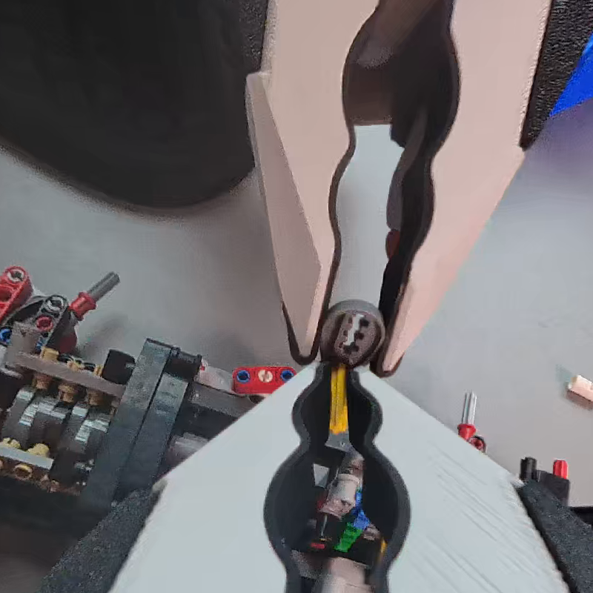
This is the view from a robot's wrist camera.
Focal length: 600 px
> Find the depth of the surface at [344, 358]. (Unit: inches) No need to be exact.
6 inches.
> How far is the surface at [393, 296] away from the surface at [585, 290]? (Unit: inches) No need to be exact.
8 inches.
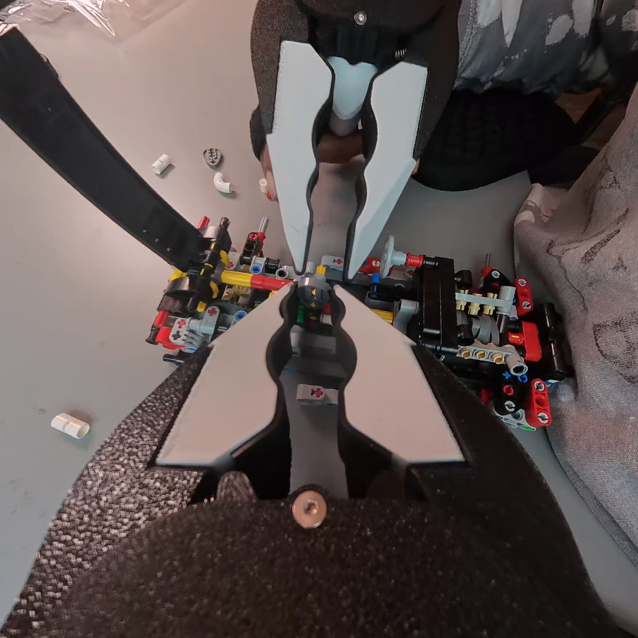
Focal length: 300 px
> Find the depth of the lego model near [354, 310]. (Unit: inches) No need to be exact.
5 inches.
> How far is the grey bench near [64, 291] away from the lego model near [354, 310]? (Unit: inches) No need to be exact.
8 inches.
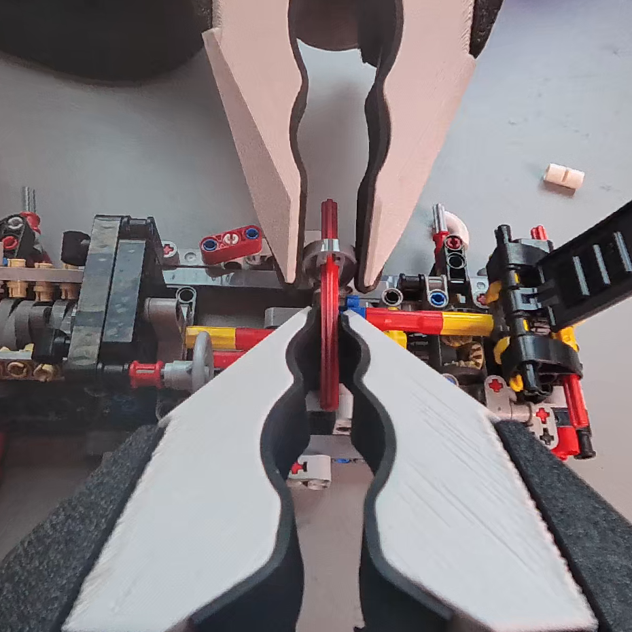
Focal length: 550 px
> Find the depth of the small grey bush near [331, 247]. (Unit: inches) No need to be exact.
6 inches.
> How far is the small grey bush near [331, 247] away from the surface at [230, 211]? (Unit: inches) No need to be exact.
4 inches.
